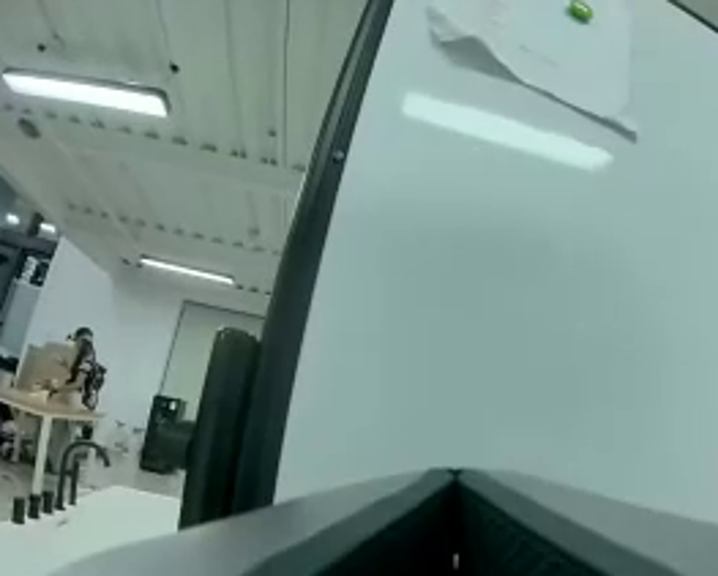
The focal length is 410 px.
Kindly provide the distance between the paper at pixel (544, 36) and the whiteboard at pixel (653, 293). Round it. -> Just about 25 centimeters.
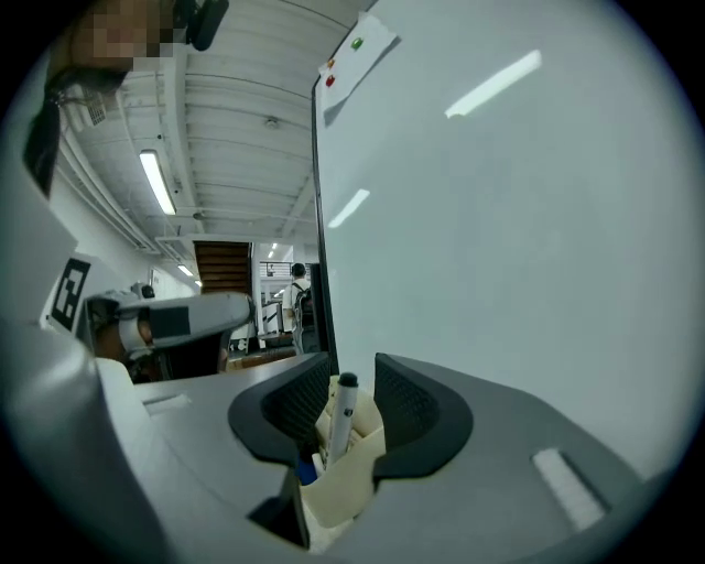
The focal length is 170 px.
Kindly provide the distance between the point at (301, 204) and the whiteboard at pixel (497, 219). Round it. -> Just about 280 centimeters.
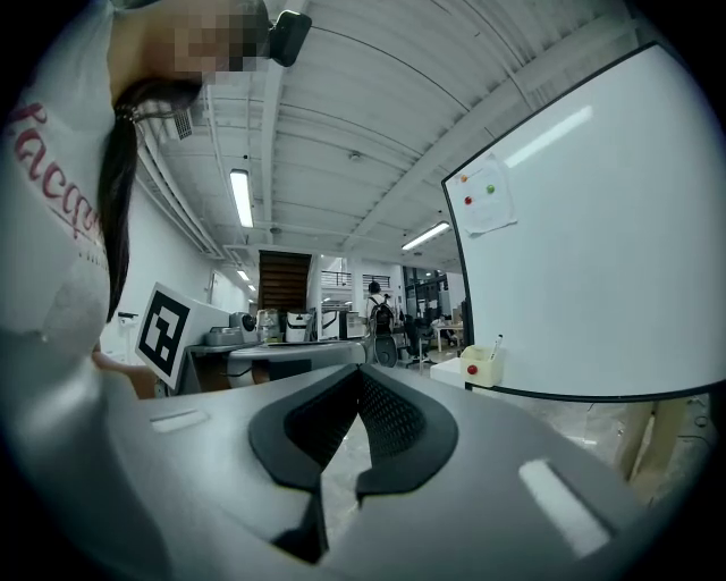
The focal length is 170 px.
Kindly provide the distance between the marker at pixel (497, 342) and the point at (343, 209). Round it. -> Just about 273 centimeters.
